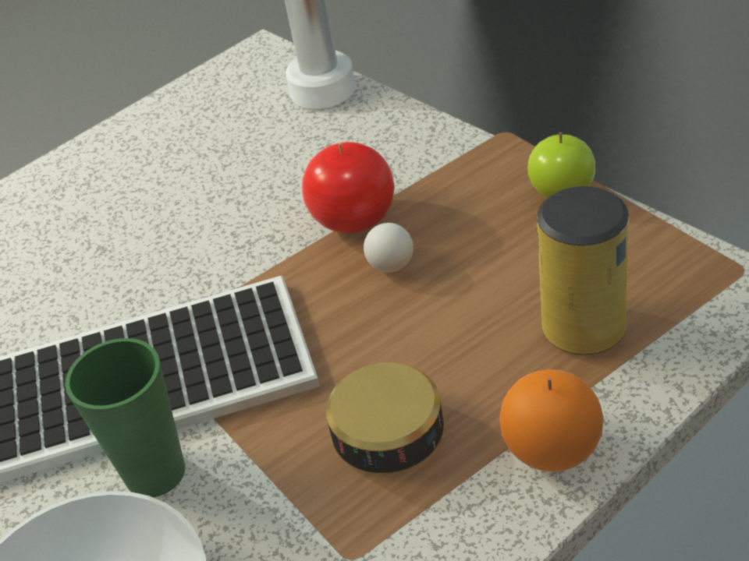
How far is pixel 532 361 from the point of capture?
2.908 ft

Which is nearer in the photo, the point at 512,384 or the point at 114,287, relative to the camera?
the point at 512,384

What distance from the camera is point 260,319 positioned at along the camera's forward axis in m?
0.938

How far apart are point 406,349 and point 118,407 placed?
255 mm

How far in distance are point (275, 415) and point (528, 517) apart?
21.8cm

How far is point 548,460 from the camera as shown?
0.772 metres

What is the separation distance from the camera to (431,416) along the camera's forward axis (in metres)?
0.814

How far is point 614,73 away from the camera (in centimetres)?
229.9

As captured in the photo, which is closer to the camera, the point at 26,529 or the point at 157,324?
the point at 26,529

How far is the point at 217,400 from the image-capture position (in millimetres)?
882

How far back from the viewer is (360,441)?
2.642 feet

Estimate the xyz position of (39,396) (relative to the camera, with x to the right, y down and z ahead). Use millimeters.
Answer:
(-270, 94, 910)

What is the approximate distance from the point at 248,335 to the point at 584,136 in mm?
1364

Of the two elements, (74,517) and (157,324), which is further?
(157,324)

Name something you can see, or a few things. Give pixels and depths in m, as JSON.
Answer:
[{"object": "ball", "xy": [388, 247], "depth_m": 0.955}, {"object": "can", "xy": [385, 418], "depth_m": 0.817}]

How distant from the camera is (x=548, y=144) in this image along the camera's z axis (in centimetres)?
100.1

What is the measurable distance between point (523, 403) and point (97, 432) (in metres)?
0.296

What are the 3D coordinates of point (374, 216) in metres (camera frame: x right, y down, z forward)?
(0.000, -0.057, 0.998)
